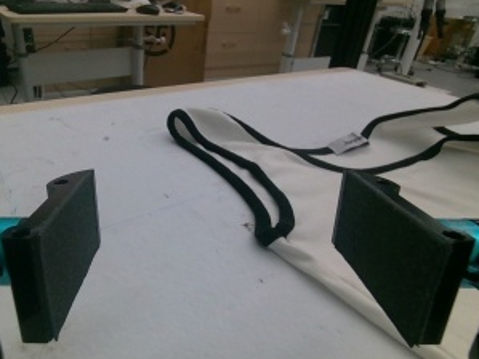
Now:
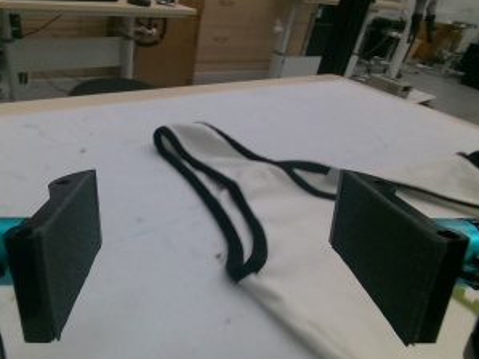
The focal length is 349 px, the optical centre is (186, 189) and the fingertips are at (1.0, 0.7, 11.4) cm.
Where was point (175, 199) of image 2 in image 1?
[199, 177]
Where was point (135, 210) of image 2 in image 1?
[161, 187]
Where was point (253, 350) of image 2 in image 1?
[289, 304]
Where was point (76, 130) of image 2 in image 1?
[98, 121]
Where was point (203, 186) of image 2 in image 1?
[224, 166]
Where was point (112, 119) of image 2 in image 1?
[132, 111]
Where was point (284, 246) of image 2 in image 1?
[310, 214]
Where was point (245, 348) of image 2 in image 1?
[280, 302]
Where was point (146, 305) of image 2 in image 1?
[179, 268]
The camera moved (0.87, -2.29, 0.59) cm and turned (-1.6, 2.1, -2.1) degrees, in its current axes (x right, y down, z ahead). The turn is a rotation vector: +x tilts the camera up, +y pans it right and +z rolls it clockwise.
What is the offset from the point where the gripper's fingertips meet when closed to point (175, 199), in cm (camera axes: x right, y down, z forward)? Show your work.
Match in image 1: (199, 177)
Lens distortion: small
With the camera's turn undone = (199, 177) rotated by (1.6, -2.1, 2.1) degrees = (187, 167)
Disparity in y = 167 - 199 = -32 px
Pixels from centre = 167 - 189 = -22 px
Depth = (focal length * move down - pixels from centre * move ahead) / disparity = (349 * (-2.29) - (-22) * 0.59) / (-32) = (-799.21 - (-12.98)) / (-32) = -786.23 / (-32) = 24.6 cm
Right of the camera = (x - centre x) * depth / focal length = (175 - 186) * 24.6 / 349 = -0.8 cm
Down from the camera = (y - centre y) * depth / focal length = (199 - 189) * 24.6 / 349 = 0.7 cm
Offset = (right, down, depth) - fingertips = (-0.8, 0.7, 24.6) - (1.0, 0.7, 11.4) = (-1.8, 0.0, 13.2) cm
If I closed now, would that point be between the fingertips? no
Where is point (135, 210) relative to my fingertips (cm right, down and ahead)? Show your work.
Match in image 1: (161, 187)
Lens distortion: small
With the camera's turn undone = (161, 187) rotated by (1.6, -2.1, 2.1) degrees = (148, 176)
Disparity in y = 176 - 210 = -34 px
Pixels from centre = 176 - 189 = -13 px
Depth = (focal length * move down - pixels from centre * move ahead) / disparity = (349 * (-2.29) - (-13) * 0.59) / (-34) = (-799.21 - (-7.67)) / (-34) = -791.54 / (-34) = 23.3 cm
Right of the camera = (x - centre x) * depth / focal length = (135 - 186) * 23.3 / 349 = -3.4 cm
Down from the camera = (y - centre y) * depth / focal length = (210 - 189) * 23.3 / 349 = 1.4 cm
Offset = (right, down, depth) - fingertips = (-3.4, 1.4, 23.3) - (1.0, 0.7, 11.4) = (-4.4, 0.7, 11.9) cm
If I closed now, would that point be between the fingertips? no
